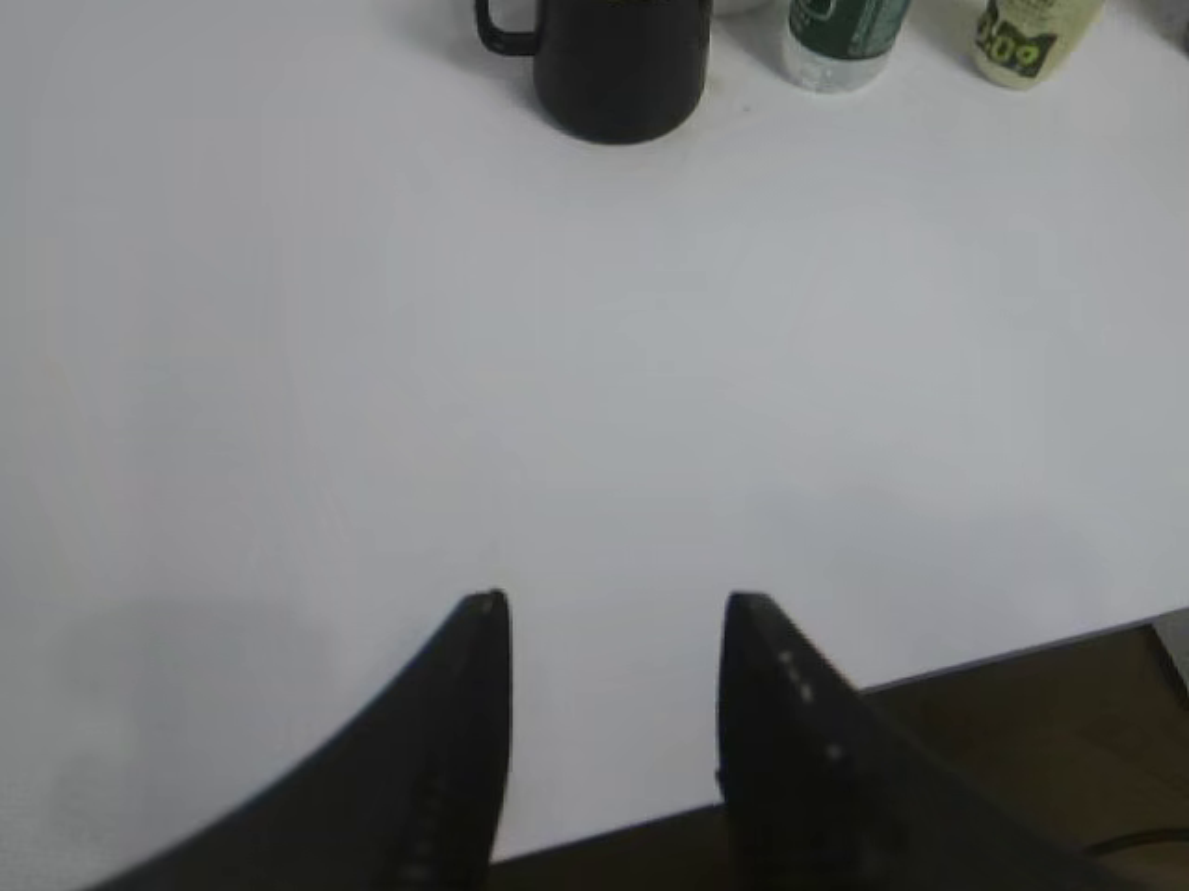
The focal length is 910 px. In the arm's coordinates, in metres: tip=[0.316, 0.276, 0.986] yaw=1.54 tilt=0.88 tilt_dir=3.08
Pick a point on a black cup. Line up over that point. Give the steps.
Black cup: at (621, 64)
Spot straight below the gripper: (573, 832)
Error right in the picture ≈ 0.014 m
Error up in the picture ≈ 0.324 m
Picture right, in the arm's axes = (cos(yaw), sin(yaw)) = (cos(1.54), sin(1.54)) = (0.031, 1.000)
Picture up, in the arm's axes = (-sin(yaw), cos(yaw)) = (-1.000, 0.031)
Move = error right × picture right + error up × picture up = 0.014 × (0.031, 1.000) + 0.324 × (-1.000, 0.031) = (-0.324, 0.024) m
Target = tip + move = (0.316, 0.276) + (-0.324, 0.024) = (-0.008, 0.300) m
Length of the move = √((-0.324)² + 0.024²) = 0.325 m
Already lined up (within 0.02 m)? 0.325 ≥ 0.02, so no
